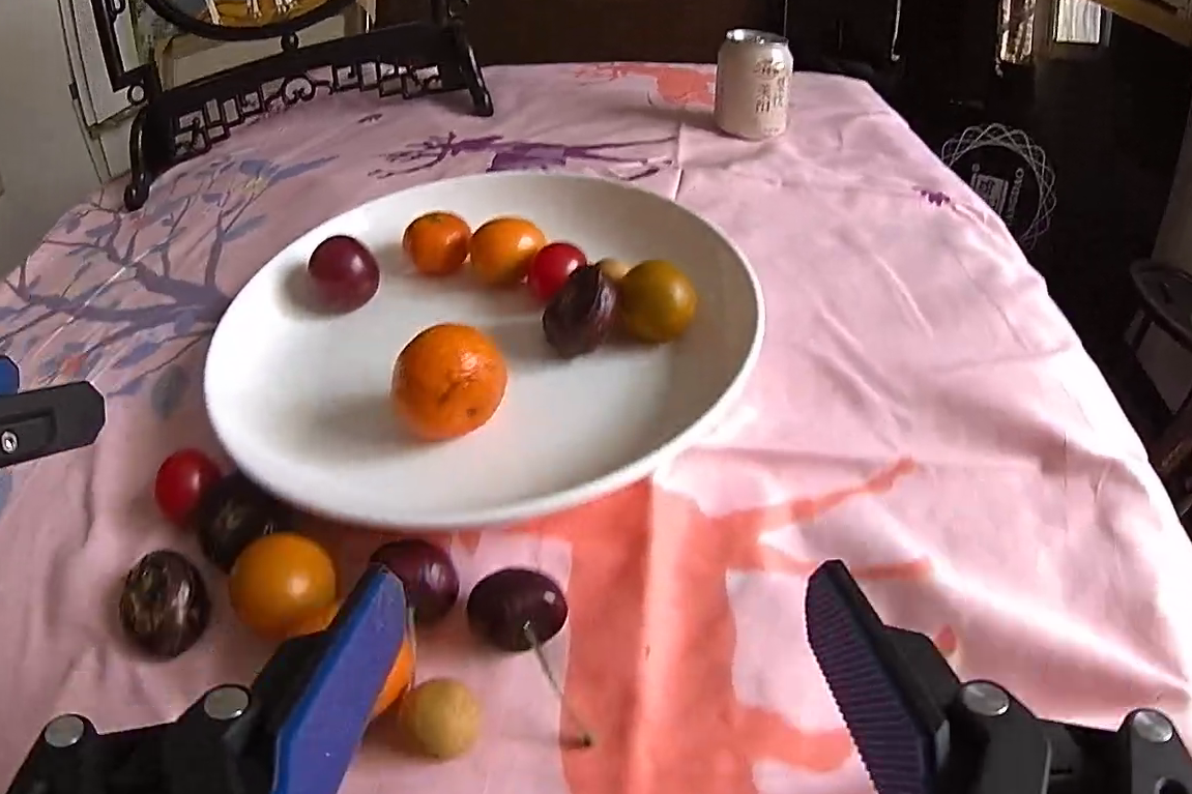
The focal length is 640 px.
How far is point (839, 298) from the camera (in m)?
0.33
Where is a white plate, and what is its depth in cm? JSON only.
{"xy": [309, 445], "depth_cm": 24.7}
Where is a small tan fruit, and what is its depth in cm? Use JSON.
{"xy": [438, 719], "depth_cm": 15.9}
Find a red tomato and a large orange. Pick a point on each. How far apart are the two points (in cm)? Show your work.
Red tomato: pixel (186, 483), depth ≈ 21.2 cm
Large orange: pixel (448, 380), depth ≈ 22.4 cm
Gap across the image ≈ 11.8 cm
Depth gap = 22.4 - 21.2 = 1.2 cm
Straight-line distance = √(gap across the image² + depth gap²) = √(11.8² + 1.2²) = 11.9 cm
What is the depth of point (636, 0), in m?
1.07
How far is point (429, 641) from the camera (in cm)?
19.6
